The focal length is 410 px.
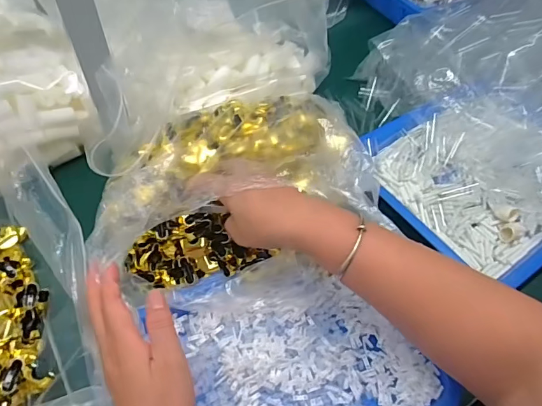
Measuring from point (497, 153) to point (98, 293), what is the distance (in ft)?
1.791

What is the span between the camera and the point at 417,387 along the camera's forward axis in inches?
15.16

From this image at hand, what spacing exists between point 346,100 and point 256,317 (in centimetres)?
38.1

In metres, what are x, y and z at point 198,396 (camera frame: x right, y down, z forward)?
(-0.069, 0.183, 0.384)

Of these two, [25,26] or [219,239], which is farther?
[25,26]

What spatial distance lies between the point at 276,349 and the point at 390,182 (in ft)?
0.883

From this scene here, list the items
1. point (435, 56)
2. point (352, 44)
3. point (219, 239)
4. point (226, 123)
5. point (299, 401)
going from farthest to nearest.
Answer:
1. point (352, 44)
2. point (435, 56)
3. point (226, 123)
4. point (219, 239)
5. point (299, 401)

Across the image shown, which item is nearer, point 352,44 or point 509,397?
point 509,397

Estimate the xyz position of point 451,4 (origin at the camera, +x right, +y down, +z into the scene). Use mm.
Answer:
(326, -358, 745)

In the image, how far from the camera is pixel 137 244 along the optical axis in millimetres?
436

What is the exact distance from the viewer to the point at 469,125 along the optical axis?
598 mm

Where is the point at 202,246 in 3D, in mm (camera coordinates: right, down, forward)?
(-73, 46, 430)

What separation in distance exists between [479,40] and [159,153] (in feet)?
1.719

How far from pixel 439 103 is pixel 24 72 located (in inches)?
21.33

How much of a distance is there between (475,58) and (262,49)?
1.073ft

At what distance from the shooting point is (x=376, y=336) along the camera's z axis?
421 mm

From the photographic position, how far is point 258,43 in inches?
24.35

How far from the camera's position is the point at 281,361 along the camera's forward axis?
15.57 inches

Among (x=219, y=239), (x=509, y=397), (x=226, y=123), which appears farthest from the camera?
(x=226, y=123)

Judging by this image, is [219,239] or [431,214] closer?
[219,239]

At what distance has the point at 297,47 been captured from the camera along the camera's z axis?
65.6 cm

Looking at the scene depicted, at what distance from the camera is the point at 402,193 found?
0.532 meters

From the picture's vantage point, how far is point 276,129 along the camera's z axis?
0.511m
